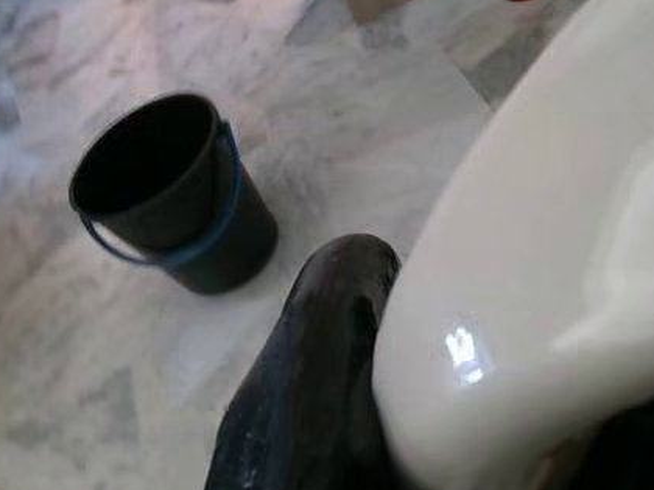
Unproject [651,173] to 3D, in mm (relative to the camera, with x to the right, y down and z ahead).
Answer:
(31, -7, 59)

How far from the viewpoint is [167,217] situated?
3.187ft

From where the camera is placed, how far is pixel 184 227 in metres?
0.999

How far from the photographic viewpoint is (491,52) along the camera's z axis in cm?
126.0

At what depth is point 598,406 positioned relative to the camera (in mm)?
64

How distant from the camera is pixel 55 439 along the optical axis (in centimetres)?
113.3

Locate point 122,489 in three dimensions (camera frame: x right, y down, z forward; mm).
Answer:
(-320, 385, 1006)

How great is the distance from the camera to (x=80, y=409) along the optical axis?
3.771ft

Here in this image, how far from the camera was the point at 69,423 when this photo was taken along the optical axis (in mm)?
1140

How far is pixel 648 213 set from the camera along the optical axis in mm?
59

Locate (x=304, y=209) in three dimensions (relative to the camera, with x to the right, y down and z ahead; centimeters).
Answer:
(-4.0, -6.7, 121.0)

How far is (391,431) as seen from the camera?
63mm
